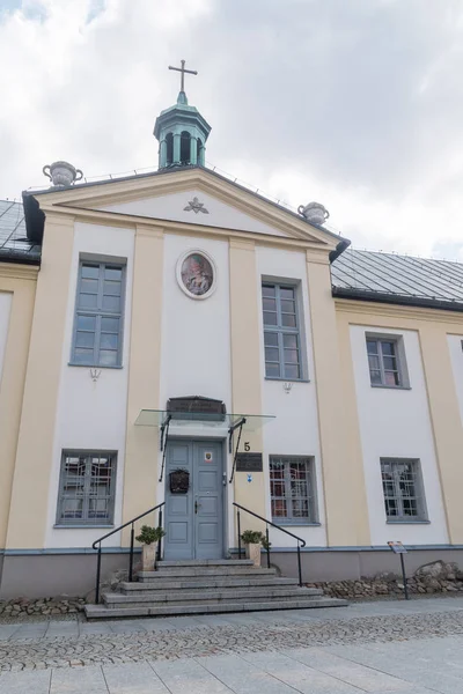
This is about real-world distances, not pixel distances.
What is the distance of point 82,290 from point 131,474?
420 centimetres

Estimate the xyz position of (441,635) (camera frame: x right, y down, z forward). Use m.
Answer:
(2.49, 3.43, 6.40)

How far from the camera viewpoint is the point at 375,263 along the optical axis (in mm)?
18703

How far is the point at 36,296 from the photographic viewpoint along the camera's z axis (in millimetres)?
11195

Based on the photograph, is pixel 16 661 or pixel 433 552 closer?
pixel 16 661

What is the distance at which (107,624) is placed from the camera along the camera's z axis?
7648mm

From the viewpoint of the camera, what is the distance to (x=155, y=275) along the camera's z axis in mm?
12125

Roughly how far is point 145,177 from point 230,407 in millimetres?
5841

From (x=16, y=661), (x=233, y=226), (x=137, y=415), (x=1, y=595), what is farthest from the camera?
(x=233, y=226)

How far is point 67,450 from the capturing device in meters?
10.4

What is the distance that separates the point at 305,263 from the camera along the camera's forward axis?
13641 mm

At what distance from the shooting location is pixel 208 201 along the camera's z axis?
43.8ft

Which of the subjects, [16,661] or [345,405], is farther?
[345,405]

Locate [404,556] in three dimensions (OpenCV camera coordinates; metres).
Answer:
(3.78, 4.59, 11.80)

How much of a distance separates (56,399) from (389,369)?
810 cm

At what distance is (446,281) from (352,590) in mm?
10670

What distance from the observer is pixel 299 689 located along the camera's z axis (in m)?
4.23

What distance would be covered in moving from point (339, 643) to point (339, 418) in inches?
258

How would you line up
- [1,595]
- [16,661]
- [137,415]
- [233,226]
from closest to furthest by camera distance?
[16,661], [1,595], [137,415], [233,226]

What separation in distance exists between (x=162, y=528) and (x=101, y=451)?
1908mm

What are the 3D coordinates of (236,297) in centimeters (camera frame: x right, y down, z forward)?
(12, -115, 1259)

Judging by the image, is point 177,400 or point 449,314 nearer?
point 177,400

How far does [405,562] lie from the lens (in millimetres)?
11789
